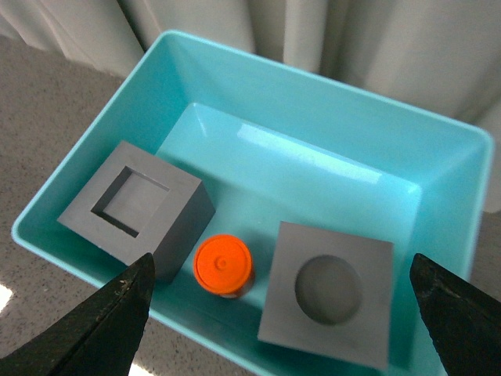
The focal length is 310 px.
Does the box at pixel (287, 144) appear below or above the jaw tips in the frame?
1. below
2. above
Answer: 2
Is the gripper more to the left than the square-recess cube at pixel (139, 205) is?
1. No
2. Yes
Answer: 1
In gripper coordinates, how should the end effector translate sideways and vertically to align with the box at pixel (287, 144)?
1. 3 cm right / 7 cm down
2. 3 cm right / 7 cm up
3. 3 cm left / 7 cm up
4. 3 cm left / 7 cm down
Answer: 1
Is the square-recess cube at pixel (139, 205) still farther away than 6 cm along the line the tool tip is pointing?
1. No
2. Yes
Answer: 2
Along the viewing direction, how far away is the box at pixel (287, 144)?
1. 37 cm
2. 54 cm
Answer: 1
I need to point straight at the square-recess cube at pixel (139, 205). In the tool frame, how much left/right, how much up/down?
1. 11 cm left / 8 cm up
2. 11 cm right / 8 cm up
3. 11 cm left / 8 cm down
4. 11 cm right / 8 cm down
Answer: 3
